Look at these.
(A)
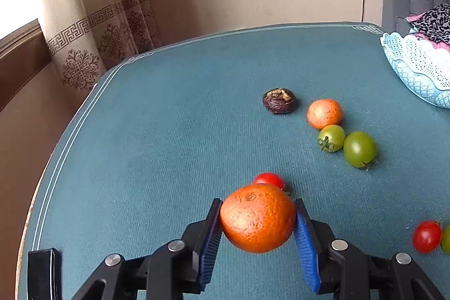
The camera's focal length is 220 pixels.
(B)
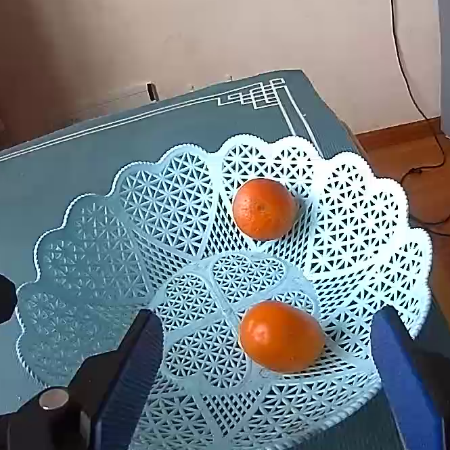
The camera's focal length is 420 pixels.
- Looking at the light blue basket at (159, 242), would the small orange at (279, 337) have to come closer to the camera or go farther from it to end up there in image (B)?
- Farther.
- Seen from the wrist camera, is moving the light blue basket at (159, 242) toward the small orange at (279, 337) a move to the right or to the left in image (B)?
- Right.
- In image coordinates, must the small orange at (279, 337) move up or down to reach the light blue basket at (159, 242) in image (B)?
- Up.
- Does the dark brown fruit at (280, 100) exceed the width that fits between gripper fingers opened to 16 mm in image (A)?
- Yes.
